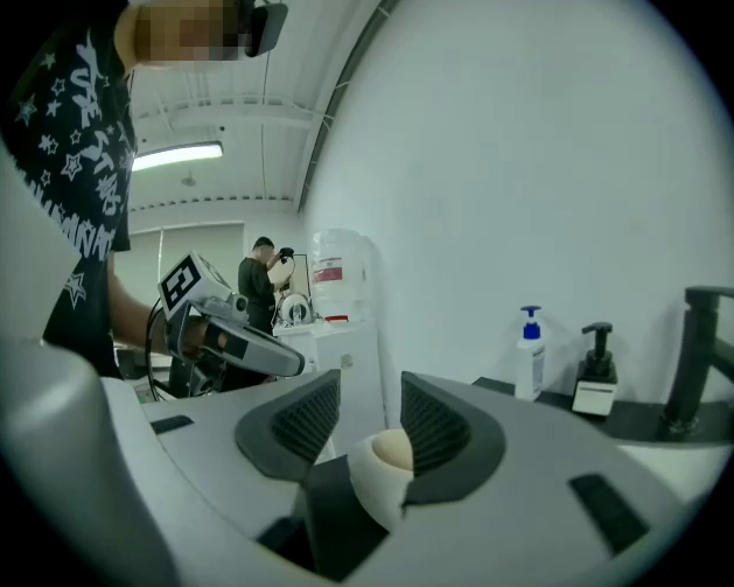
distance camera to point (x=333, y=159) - 1.3 meters
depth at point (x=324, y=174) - 1.6 meters
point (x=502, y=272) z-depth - 0.3 meters
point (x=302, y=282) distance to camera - 2.7 meters
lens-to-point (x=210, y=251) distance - 2.5 meters
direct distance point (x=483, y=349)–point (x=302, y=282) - 2.7 meters
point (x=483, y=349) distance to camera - 0.4 meters
